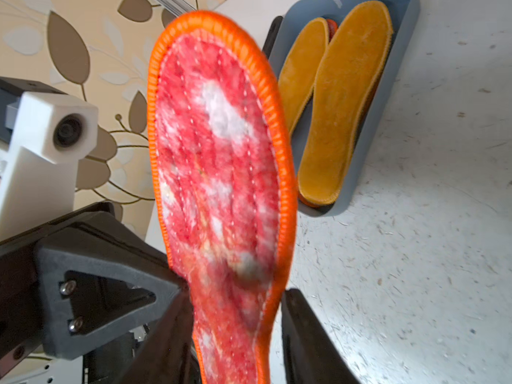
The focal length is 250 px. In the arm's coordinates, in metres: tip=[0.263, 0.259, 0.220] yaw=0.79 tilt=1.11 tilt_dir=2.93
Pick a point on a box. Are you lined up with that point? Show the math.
Box: at (408, 27)
Spot straight below the gripper: (246, 306)
Gap right in the image ≈ 0.065 m
Gap up in the image ≈ 0.243 m
Image right, in the arm's axes = (cos(yaw), sin(yaw)) = (cos(0.79), sin(0.79)) = (0.704, 0.710)
Image up, in the arm's axes = (-sin(yaw), cos(yaw)) = (-0.710, 0.704)
Move = gap right × image right + gap up × image up = 0.065 × (0.704, 0.710) + 0.243 × (-0.710, 0.704) = (-0.127, 0.217) m
Goal = tip + move = (0.263, 0.259) + (-0.127, 0.217) = (0.136, 0.476) m
Length of the move = √((-0.127)² + 0.217²) = 0.251 m
Lined up (within 0.02 m)? 0.251 ≥ 0.02, so no
